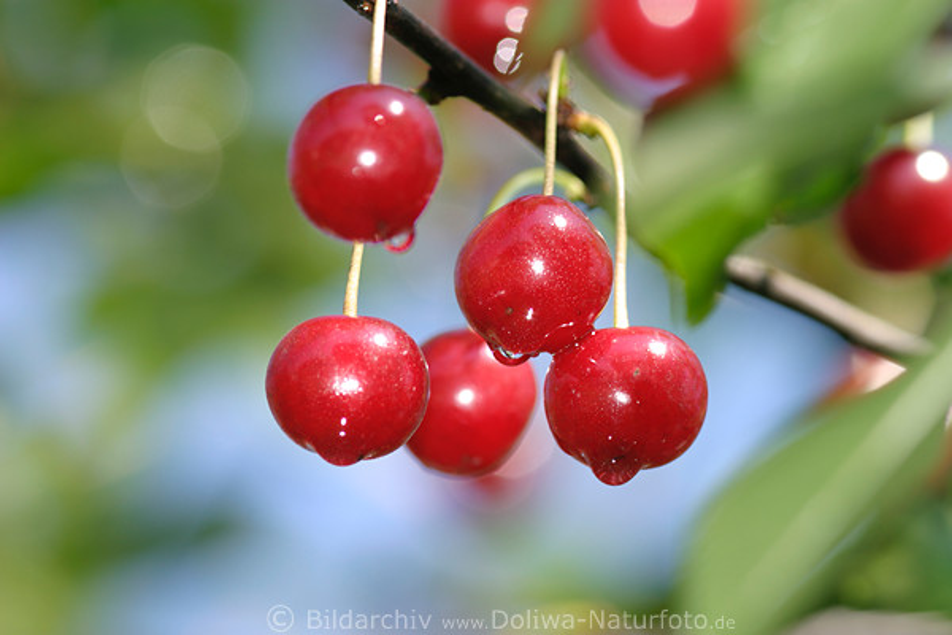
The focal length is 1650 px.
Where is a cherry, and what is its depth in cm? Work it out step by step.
Location: (533, 277)
Opposite edges: (494, 348), (573, 205)
Span in pixels = √((573 - 494)² + (348 - 205)²) = 163 px
True span ≈ 1.8 cm
Distance = focal length × true span / span in pixels = 1650 × 1.8 / 163 = 18.2 cm
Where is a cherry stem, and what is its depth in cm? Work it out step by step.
Location: (619, 207)
Opposite edges: (598, 116), (627, 327)
Span in pixels = √((627 - 598)² + (327 - 116)²) = 213 px
True span ≈ 2.7 cm
Distance = focal length × true span / span in pixels = 1650 × 2.7 / 213 = 20.9 cm
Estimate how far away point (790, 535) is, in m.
0.143
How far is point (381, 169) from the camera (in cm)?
17.9
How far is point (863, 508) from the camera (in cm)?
14.3
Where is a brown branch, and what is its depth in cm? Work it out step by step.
Location: (825, 308)
Opposite edges: (727, 262), (925, 353)
Span in pixels = √((925 - 727)² + (353 - 262)²) = 218 px
True span ≈ 3.2 cm
Distance = focal length × true span / span in pixels = 1650 × 3.2 / 218 = 24.2 cm
